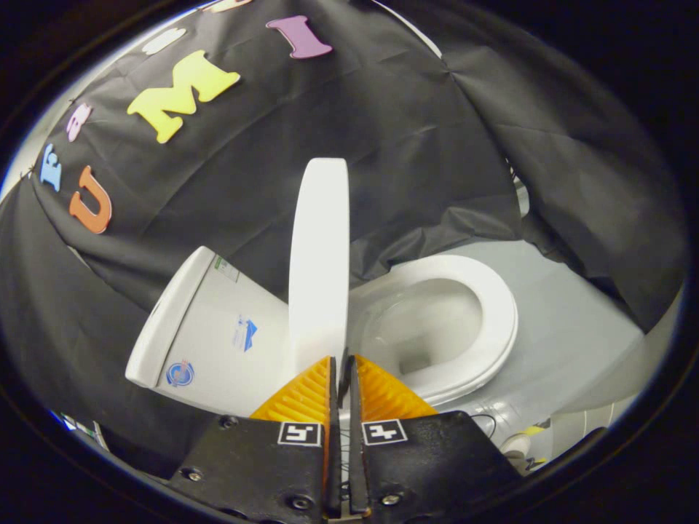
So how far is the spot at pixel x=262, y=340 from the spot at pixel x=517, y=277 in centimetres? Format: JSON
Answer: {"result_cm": 83.5}
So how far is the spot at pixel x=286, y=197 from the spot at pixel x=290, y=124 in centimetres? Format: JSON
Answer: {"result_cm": 34.5}
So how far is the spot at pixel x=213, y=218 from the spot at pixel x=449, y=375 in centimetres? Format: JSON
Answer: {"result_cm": 101.8}
